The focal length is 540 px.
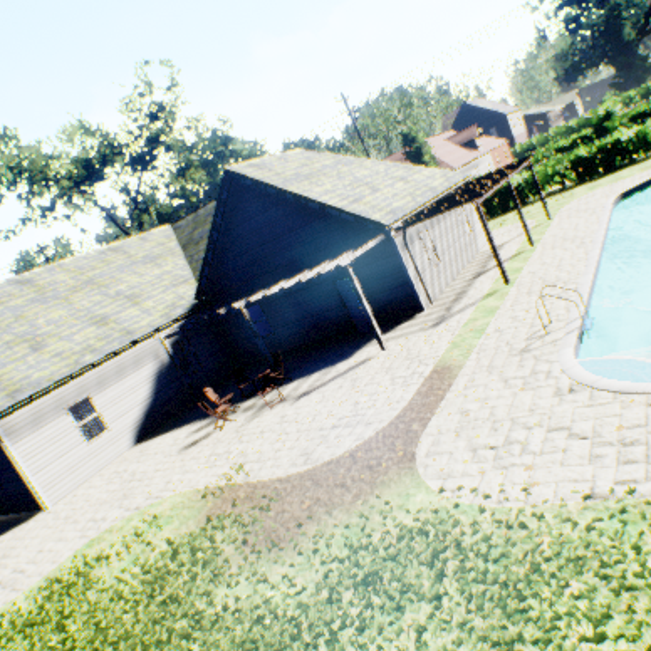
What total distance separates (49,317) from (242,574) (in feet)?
54.3

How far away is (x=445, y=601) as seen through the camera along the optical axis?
20.4 feet

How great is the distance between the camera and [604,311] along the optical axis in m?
15.2

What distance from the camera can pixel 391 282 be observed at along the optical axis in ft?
65.0

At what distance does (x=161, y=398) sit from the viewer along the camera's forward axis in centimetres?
2190

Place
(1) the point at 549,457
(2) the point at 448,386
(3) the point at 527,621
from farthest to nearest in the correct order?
(2) the point at 448,386 → (1) the point at 549,457 → (3) the point at 527,621

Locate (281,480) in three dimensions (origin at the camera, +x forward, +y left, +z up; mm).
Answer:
(11568, 916, -3332)

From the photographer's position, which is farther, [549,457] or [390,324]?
[390,324]

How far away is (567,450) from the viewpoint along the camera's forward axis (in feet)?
25.6

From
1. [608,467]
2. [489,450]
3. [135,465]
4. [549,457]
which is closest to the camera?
[608,467]

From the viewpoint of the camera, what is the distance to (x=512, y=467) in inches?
318

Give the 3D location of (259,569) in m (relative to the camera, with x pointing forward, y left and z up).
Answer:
(8.74, 1.05, -3.96)

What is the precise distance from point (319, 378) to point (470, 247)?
1148 centimetres

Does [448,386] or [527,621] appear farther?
[448,386]

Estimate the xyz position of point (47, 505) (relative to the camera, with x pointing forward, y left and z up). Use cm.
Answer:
(1770, 880, -577)

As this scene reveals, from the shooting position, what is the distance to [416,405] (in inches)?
471

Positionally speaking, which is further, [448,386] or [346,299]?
[346,299]

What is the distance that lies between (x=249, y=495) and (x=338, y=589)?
470 centimetres

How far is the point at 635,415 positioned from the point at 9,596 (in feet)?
44.4

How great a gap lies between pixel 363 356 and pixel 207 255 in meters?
9.14

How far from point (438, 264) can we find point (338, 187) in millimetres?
5065

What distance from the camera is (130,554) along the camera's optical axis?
38.1 ft

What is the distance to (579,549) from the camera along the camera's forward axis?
5979 mm
